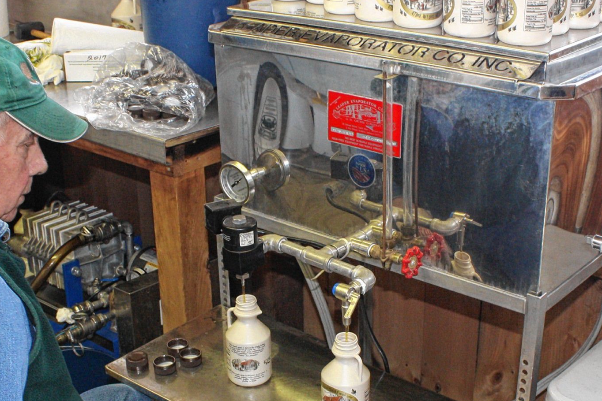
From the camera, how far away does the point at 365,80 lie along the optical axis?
1.42 metres

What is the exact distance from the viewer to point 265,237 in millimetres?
1582

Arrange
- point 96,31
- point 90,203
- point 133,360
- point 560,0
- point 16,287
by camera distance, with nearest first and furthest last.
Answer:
point 16,287 < point 560,0 < point 133,360 < point 96,31 < point 90,203

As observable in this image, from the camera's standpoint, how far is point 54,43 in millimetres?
2485

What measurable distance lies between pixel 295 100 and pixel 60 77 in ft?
3.64

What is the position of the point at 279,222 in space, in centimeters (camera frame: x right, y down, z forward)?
(-4, 4, 169)

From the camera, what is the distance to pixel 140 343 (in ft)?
7.35

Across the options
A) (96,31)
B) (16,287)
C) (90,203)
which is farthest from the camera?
(90,203)

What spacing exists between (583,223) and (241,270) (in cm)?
59

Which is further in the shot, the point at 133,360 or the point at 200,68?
the point at 200,68

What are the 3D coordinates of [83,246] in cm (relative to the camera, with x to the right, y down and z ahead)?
(-61, 13, 242)

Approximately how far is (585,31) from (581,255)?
37cm

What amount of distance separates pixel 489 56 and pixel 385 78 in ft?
0.54

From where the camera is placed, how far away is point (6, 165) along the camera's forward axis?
124cm

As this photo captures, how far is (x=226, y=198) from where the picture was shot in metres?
1.76

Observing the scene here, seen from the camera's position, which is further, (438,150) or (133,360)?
(133,360)

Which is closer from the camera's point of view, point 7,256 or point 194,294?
point 7,256

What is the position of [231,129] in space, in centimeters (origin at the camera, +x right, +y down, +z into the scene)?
(-14, -14, 170)

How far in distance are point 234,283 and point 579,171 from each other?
1165 mm

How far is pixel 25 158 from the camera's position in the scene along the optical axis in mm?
1272

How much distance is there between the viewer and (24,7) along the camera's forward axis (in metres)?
3.09

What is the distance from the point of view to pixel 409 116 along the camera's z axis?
1390 mm

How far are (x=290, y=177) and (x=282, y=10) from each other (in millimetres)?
307
